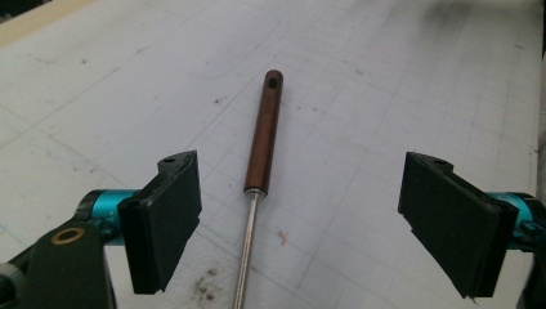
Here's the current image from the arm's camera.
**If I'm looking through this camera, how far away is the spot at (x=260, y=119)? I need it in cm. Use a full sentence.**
In this image, the depth of the spot at (x=260, y=119) is roughly 22.6 centimetres.

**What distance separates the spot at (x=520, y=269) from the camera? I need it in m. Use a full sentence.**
The distance from the camera to the spot at (x=520, y=269) is 0.178 metres.

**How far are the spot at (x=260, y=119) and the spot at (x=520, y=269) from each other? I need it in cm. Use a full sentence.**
The vector from the spot at (x=260, y=119) to the spot at (x=520, y=269) has a length of 20.3 centimetres.

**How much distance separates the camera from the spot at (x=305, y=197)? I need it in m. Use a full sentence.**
From where the picture was taken, the spot at (x=305, y=197) is about 0.204 metres away.

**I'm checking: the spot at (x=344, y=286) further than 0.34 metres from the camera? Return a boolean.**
False

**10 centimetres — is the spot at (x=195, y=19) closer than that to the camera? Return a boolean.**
False

